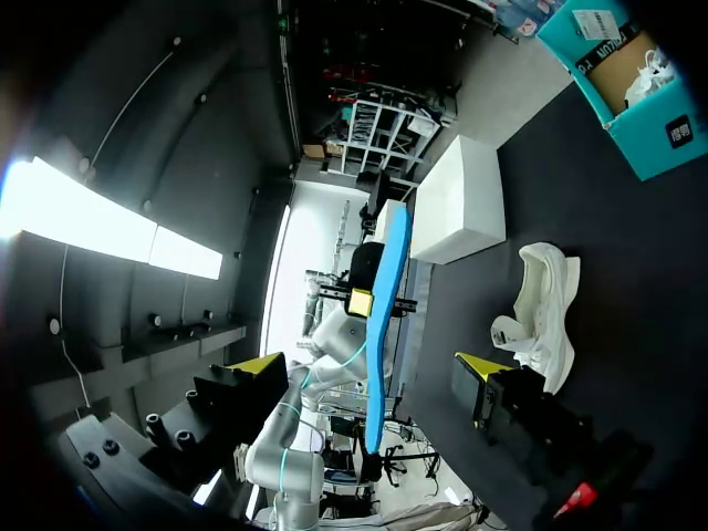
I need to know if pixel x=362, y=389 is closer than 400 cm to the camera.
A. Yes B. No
A.
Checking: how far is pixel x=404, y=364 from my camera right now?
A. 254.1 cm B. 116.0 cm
B.
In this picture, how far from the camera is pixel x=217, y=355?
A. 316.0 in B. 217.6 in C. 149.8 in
C.
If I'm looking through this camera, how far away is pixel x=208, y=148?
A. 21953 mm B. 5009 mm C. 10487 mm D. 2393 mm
D.
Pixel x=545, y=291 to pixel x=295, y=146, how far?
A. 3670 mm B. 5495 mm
B.
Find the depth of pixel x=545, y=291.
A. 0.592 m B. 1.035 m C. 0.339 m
C.
